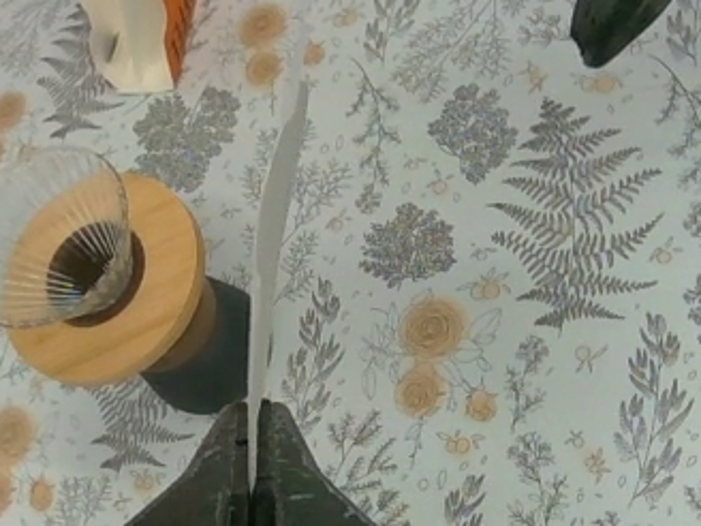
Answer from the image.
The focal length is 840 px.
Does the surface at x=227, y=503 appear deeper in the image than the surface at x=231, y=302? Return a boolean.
False

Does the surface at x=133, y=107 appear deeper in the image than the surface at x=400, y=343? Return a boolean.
True

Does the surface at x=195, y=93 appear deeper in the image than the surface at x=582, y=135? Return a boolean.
True

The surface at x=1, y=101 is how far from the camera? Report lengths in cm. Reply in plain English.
It's roughly 71.3 cm from the lens.

